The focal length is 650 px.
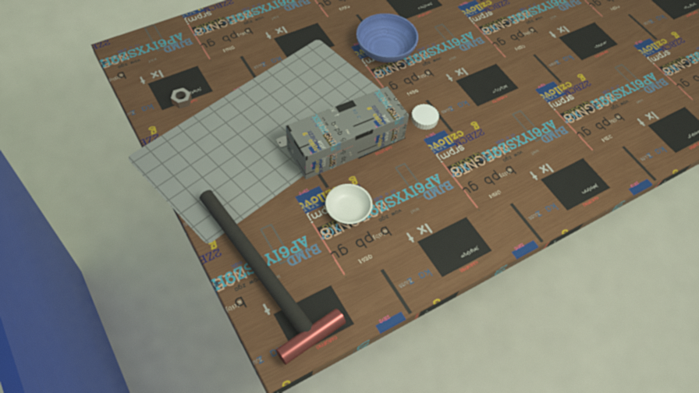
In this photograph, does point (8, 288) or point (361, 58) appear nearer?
point (8, 288)

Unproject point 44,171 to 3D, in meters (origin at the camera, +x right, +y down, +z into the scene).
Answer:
(-0.973, -0.081, 2.070)

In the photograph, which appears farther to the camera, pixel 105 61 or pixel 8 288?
pixel 105 61

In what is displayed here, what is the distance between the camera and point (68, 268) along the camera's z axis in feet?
5.308

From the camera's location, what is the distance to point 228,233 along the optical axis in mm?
1057

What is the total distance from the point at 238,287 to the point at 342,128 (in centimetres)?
32.3

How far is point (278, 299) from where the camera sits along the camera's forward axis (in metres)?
0.998

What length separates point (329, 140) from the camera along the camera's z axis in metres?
1.109

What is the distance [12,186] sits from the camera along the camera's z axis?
133.0cm

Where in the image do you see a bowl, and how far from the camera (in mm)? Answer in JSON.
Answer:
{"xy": [387, 37], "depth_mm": 1342}

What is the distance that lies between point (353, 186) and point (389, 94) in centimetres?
18.7

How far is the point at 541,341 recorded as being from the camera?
185.4 cm

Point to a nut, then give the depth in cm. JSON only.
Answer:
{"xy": [182, 101], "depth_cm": 120.5}

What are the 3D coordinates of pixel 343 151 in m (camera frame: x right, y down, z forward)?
(-0.010, -0.078, 1.137)

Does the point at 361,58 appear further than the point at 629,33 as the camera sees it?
No

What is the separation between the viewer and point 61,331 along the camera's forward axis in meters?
1.121

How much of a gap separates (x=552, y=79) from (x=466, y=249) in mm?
445

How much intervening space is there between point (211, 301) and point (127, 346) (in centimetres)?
25.4

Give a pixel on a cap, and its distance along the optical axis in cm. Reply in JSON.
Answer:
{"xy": [424, 116], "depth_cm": 122.2}

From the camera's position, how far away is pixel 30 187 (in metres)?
2.035

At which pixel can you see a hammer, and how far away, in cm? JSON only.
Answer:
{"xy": [274, 287], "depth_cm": 100.5}
